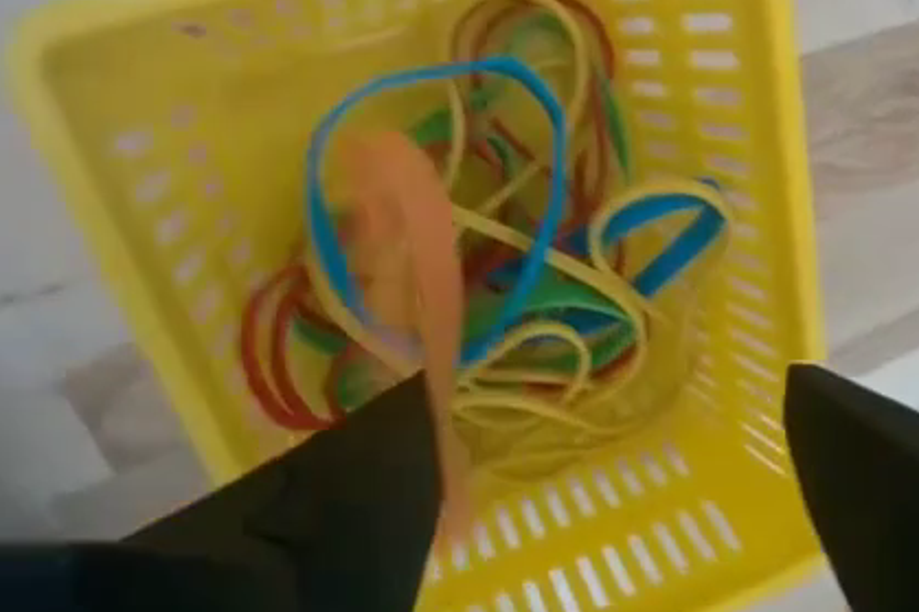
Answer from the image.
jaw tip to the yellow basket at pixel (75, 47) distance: 8.9 cm
